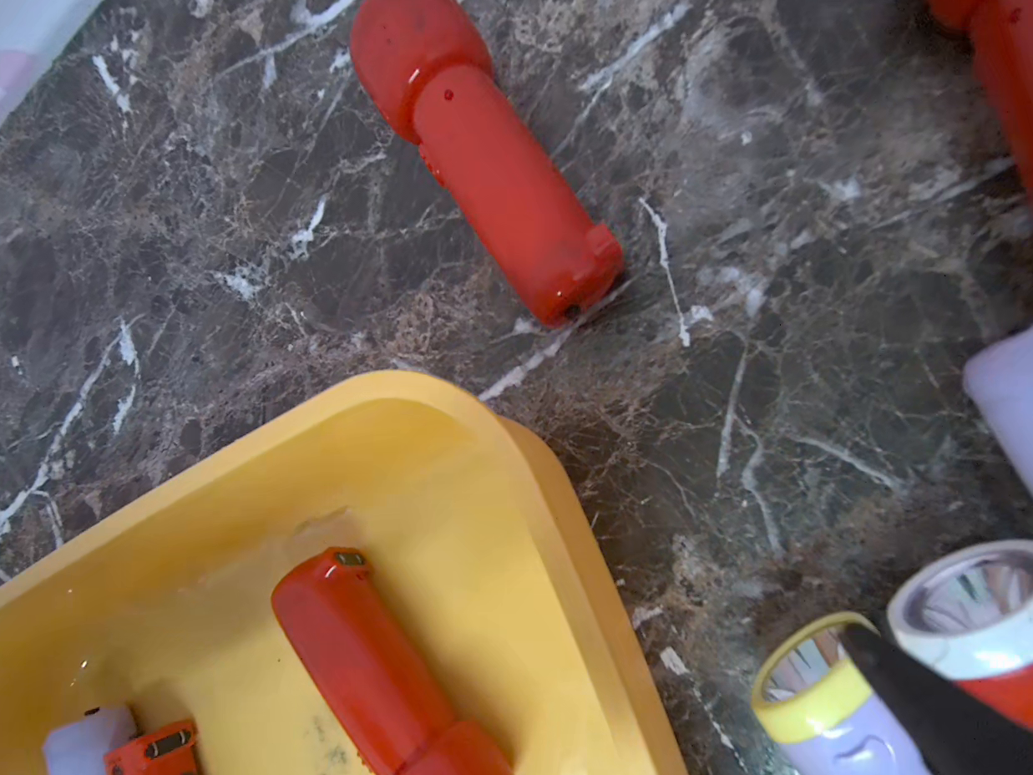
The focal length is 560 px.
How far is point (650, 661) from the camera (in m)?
0.206
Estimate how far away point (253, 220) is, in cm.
25.5
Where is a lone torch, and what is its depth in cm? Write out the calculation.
Location: (487, 145)
Endpoints: (436, 179), (522, 121)
Apparent span = √((522 - 436)² + (179 - 121)²) = 104 px
True span ≈ 3.6 cm
Depth = focal length × true span / apparent span = 560 × 3.6 / 104 = 19.4 cm
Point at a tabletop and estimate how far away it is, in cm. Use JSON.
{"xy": [696, 338], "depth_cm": 21.3}
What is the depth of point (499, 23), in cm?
23.9
